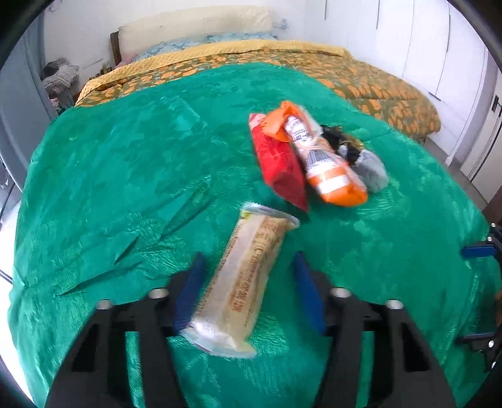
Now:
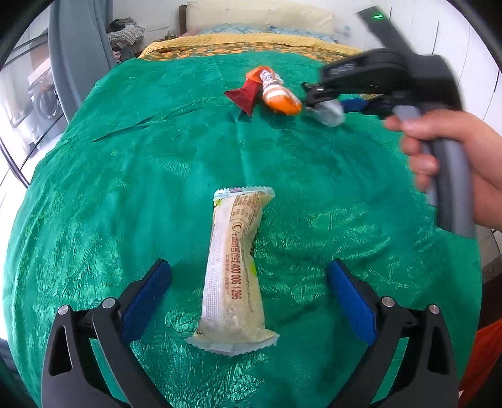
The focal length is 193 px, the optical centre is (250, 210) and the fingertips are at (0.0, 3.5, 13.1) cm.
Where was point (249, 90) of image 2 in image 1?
[293, 167]
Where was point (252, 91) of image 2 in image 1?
[295, 167]
